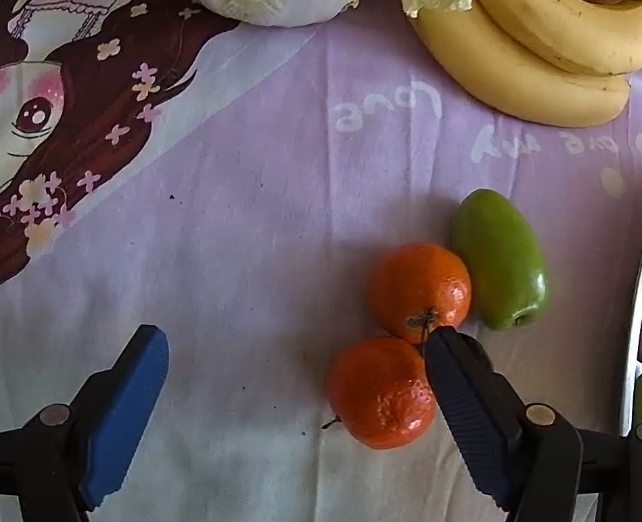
Which is the more faraway one, pixel <399, 9> or the green fruit at <500, 259>?
Answer:
pixel <399, 9>
Pixel <224, 520> and pixel <507, 365>: which one is nearer to the camera?
Answer:
pixel <224, 520>
What distance separates pixel <224, 520> from the green fruit at <500, 259>? Answer in inches.
Answer:
5.7 inches
How far into the scene is pixel <571, 59>, counting from the camera? Answer in inches.
Answer:
6.0 inches
How far is pixel <323, 393> from where the picture was taken? Answer in inches.
Answer:
6.0 inches
Depth of pixel <279, 380> from the viewer? Answer in inches.
Answer:
6.0 inches
Distance of pixel <371, 353> from the lens? Answer in inches.
Answer:
5.4 inches
